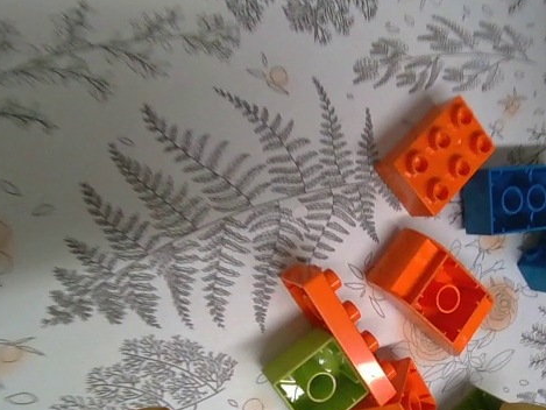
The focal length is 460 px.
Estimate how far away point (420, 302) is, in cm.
21.4
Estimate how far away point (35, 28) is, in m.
0.159
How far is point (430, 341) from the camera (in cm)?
23.2
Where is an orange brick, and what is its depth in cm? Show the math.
Pixel: (444, 150)
Edges: (398, 198), (476, 120)
Size in pixels = √((476 − 398)² + (198 − 120)²) = 110 px
Physical size ≈ 5.0 cm
Distance = focal length × physical size ÷ size in pixels = 460 × 5.0 ÷ 110 = 20.9 cm
